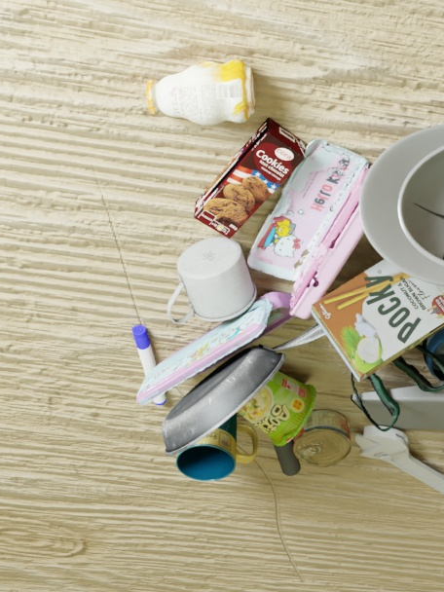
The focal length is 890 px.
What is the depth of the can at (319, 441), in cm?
132.4
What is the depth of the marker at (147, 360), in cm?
123.4
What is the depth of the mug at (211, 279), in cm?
107.5
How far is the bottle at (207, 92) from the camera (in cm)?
91.4
